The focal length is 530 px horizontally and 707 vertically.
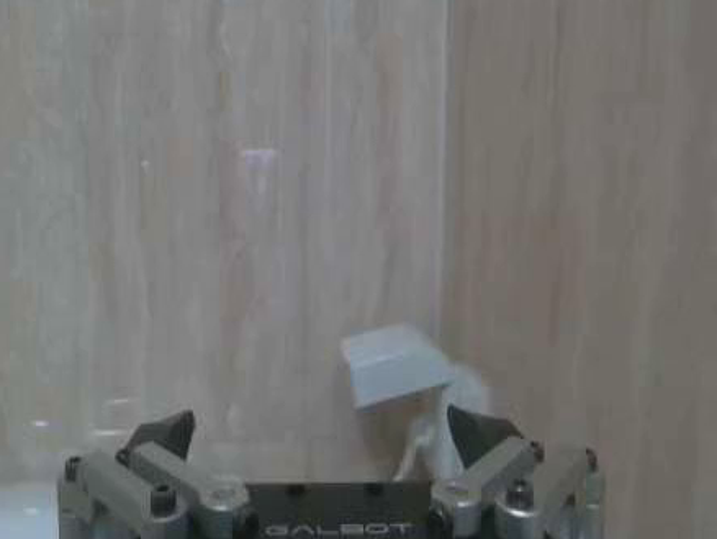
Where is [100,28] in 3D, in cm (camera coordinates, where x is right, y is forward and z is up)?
(-31.4, 61.5, 21.9)

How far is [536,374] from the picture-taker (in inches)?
19.40

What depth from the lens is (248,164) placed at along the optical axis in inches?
26.11

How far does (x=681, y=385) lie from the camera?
337mm

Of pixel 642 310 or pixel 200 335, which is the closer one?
pixel 642 310

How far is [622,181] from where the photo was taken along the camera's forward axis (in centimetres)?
38.8

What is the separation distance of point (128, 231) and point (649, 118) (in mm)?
547

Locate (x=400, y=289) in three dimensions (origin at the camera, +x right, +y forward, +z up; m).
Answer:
(0.051, 0.711, -0.019)

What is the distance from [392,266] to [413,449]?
17.9 centimetres

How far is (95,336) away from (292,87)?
0.34 m

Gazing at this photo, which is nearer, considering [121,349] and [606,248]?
[606,248]

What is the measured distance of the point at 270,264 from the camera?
0.68 m

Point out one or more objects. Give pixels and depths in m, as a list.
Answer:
- white wall box (395, 362): 0.583 m

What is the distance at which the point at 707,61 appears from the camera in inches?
12.76

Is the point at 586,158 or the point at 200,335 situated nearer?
the point at 586,158

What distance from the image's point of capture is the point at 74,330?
0.63 meters

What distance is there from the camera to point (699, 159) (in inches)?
12.95

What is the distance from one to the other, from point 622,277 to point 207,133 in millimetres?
473
